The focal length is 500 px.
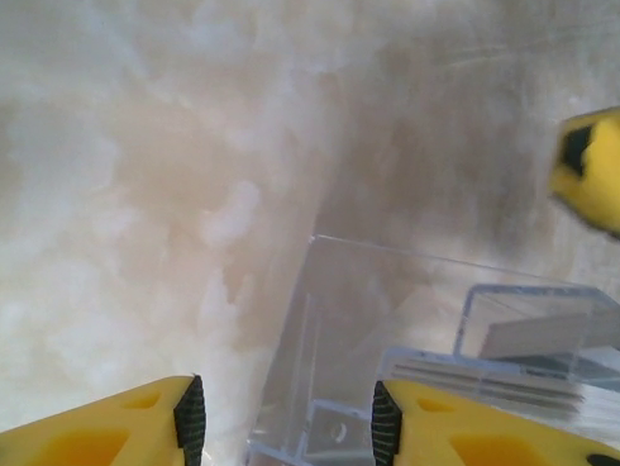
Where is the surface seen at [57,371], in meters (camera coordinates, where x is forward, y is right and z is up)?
(0.131, -0.068, -0.037)

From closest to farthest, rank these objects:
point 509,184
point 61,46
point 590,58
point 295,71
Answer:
point 61,46, point 295,71, point 509,184, point 590,58

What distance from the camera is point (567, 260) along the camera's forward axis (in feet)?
1.270

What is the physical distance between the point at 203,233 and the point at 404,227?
10.8 centimetres

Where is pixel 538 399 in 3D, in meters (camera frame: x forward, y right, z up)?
(0.126, 0.057, -0.041)

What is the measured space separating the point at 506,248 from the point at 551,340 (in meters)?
0.189

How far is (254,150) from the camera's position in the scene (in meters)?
0.167

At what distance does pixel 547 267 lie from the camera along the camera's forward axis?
0.360m

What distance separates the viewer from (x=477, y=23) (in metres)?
0.254

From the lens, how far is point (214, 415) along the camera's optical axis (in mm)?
171

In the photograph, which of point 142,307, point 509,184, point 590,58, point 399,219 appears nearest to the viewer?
point 142,307

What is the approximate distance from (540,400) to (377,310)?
10.5cm

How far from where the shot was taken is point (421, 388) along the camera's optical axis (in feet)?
0.283

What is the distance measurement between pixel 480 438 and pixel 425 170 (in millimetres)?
180

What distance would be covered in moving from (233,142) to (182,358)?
0.072 metres

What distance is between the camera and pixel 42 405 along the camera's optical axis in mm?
130

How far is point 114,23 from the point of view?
12.9 cm

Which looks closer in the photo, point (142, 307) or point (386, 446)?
point (386, 446)

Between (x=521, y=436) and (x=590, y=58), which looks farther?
(x=590, y=58)

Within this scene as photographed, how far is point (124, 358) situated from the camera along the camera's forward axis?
144 mm

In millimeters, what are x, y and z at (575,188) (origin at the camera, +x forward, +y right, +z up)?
(214, 112, 19)

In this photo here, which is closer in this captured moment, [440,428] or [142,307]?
[440,428]

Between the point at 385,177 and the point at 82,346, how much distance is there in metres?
0.138
